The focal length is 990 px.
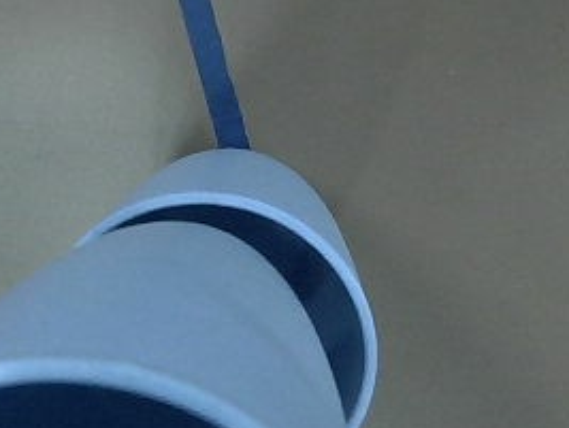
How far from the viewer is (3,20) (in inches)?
12.21

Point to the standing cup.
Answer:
[327, 297]

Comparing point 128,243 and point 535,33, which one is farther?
point 535,33

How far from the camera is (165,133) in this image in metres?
0.320

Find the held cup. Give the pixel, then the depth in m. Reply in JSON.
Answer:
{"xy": [124, 382], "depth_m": 0.117}

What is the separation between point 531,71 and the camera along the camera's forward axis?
12.27 inches

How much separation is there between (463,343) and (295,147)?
0.291 ft

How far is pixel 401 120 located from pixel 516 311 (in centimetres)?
7.7

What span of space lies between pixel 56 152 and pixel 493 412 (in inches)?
6.79

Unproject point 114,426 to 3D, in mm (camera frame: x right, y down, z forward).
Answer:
(-37, 46, 217)

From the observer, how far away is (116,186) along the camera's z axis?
325 millimetres

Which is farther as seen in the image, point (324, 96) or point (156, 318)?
point (324, 96)

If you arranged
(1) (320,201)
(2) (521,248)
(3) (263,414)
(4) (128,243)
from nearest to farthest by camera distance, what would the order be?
1. (3) (263,414)
2. (4) (128,243)
3. (1) (320,201)
4. (2) (521,248)

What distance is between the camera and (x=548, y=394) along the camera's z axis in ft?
1.127

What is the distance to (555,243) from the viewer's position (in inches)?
12.91

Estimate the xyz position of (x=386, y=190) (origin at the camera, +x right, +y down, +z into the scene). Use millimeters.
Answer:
(33, -8, 324)

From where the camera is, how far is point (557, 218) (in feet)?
1.068

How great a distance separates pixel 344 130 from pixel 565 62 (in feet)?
0.239

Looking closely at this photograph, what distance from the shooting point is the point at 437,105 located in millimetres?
315
